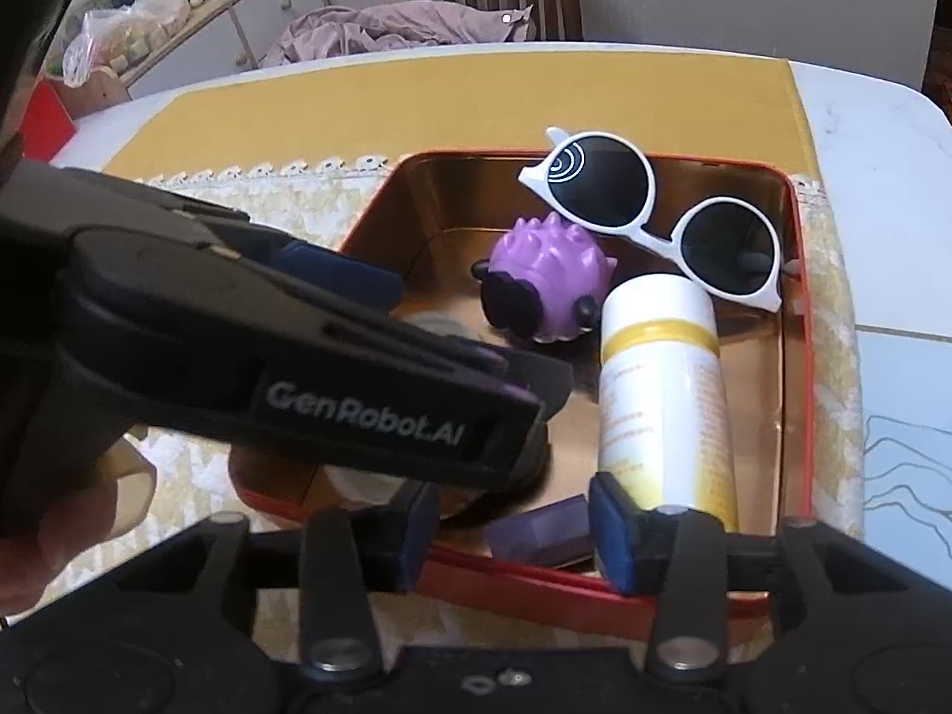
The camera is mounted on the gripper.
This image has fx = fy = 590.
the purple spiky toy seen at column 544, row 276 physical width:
5cm.
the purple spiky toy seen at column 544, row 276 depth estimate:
23cm.
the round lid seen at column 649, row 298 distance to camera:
21cm.
